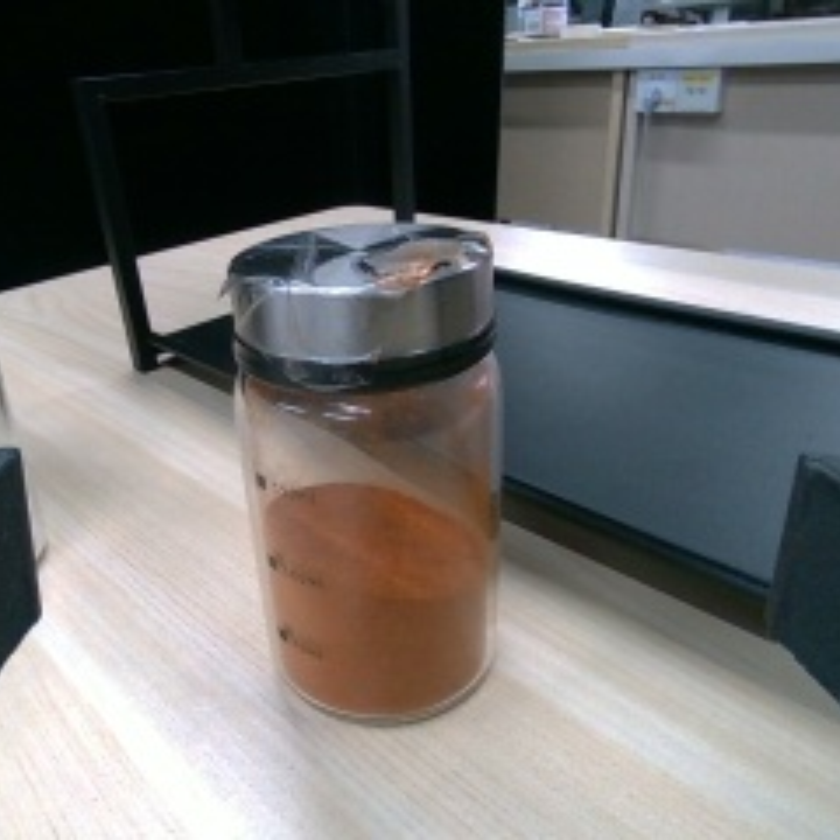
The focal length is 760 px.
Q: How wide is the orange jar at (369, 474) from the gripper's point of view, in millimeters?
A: Roughly 60 millimeters.
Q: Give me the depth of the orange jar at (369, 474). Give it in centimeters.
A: That's 16.2 centimeters.
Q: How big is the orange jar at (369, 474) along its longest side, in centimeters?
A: Probably 12.4 centimeters.
